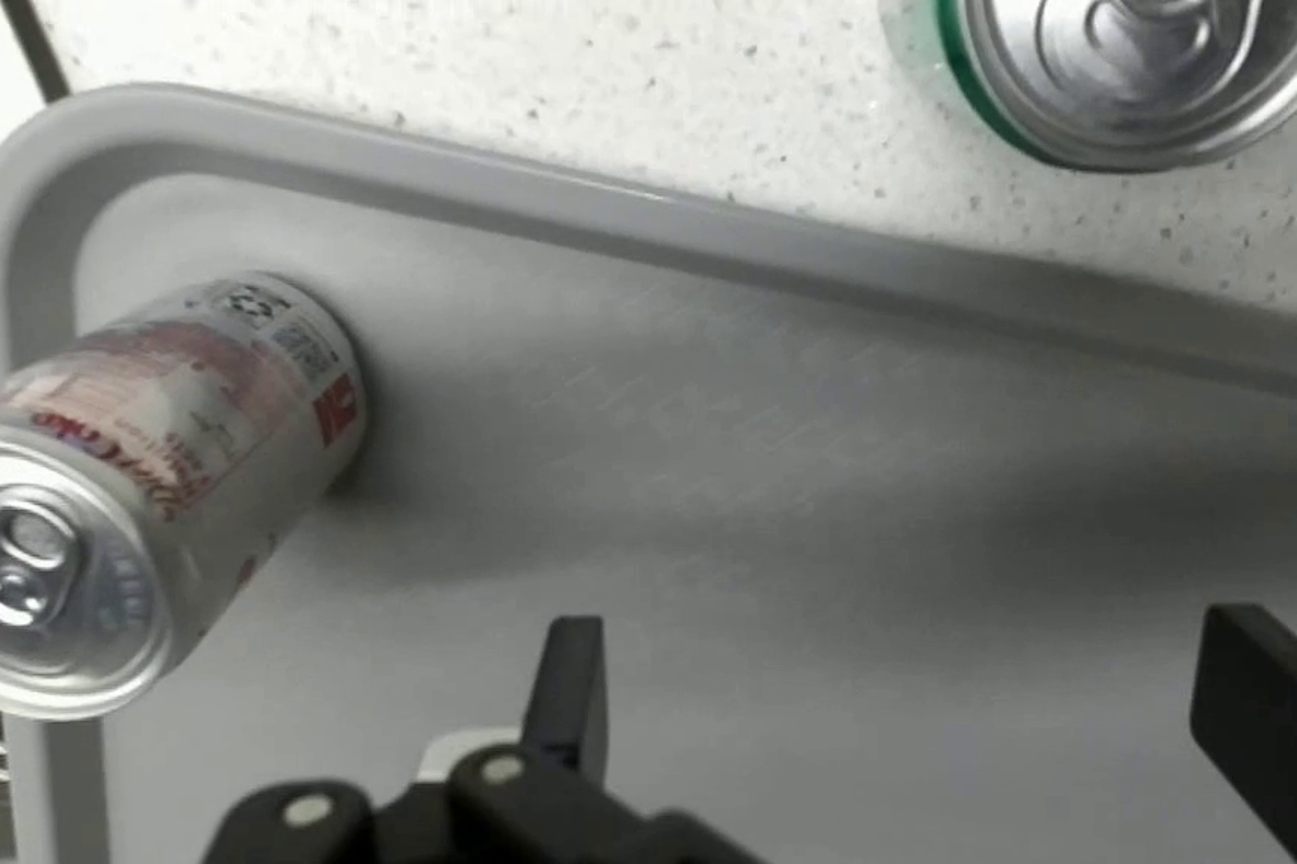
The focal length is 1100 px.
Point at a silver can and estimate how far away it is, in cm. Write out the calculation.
Pixel: (71, 517)
Endpoints: (45, 361), (199, 639)
Apparent span = sqrt((199 - 45)^2 + (639 - 361)^2) = 318 px
Physical span: about 5.6 cm
Distance = focal length * physical span / apparent span = 1100 * 5.6 / 318 = 19.4 cm
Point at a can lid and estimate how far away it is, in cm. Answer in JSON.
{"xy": [11, 585], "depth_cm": 18.4}
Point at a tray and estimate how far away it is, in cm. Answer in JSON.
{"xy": [896, 469], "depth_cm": 28.2}
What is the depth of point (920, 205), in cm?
25.6
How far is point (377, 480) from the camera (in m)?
0.290
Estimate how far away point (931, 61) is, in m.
0.242
